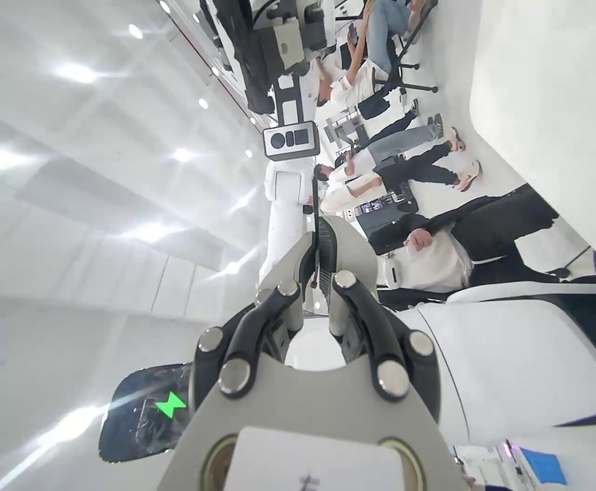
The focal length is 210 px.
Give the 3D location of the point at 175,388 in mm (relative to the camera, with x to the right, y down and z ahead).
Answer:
(-317, 359, 468)

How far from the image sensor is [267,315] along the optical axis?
7.4cm

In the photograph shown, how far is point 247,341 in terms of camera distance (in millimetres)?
66

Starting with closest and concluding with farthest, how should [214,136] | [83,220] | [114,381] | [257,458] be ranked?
[257,458] < [114,381] < [83,220] < [214,136]

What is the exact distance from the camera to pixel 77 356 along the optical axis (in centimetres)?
297.8

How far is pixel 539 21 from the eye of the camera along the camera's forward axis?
0.752ft

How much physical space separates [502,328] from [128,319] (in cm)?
507.9

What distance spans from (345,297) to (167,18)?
8.16 metres

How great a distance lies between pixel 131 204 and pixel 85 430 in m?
3.50

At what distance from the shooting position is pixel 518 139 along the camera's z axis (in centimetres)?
32.1

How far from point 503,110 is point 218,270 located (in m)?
5.47

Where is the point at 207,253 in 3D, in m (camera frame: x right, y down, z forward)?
(-2.570, 0.565, 4.889)

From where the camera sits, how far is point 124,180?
409.1cm

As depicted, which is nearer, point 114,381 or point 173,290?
point 114,381

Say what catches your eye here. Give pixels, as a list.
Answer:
- thin black zip tie (316, 266)

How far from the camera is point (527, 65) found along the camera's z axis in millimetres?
265

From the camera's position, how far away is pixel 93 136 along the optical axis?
12.717ft

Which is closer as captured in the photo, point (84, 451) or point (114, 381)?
point (84, 451)
